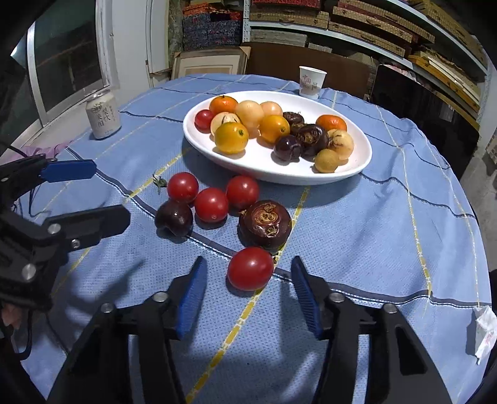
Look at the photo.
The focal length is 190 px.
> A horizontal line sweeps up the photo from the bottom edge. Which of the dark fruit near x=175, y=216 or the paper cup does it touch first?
the dark fruit
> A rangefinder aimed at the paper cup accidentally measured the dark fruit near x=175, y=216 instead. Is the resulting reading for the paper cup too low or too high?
too low
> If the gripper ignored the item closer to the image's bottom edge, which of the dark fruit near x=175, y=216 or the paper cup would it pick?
the paper cup
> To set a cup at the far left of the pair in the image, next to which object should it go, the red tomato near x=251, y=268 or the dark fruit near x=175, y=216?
the dark fruit
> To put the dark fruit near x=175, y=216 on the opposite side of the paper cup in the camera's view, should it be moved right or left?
right
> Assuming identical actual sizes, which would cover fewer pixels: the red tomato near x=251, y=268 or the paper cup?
the paper cup
